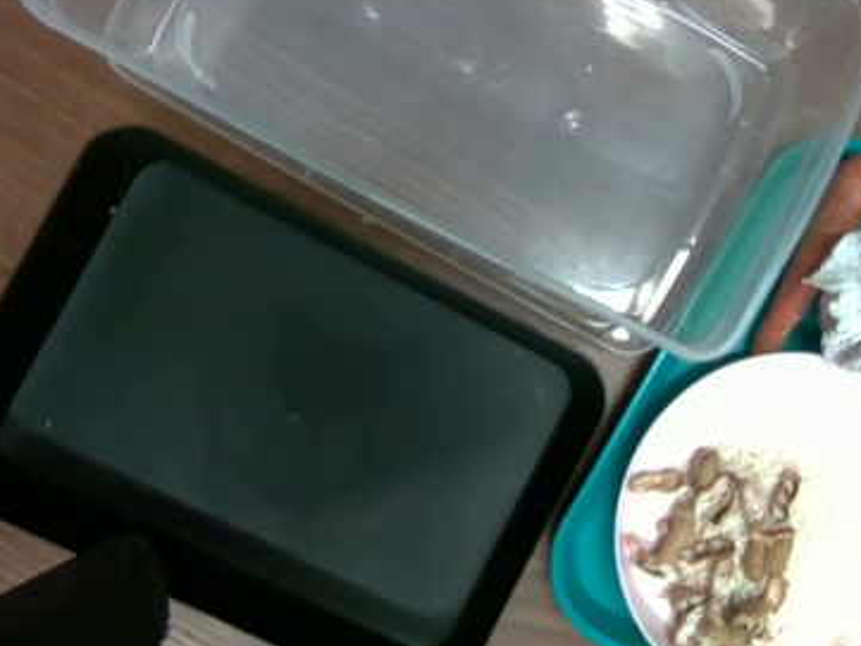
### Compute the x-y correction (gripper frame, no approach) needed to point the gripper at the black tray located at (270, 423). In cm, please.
Left 13.3 centimetres, down 15.3 centimetres

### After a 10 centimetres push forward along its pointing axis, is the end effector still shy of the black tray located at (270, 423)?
Yep

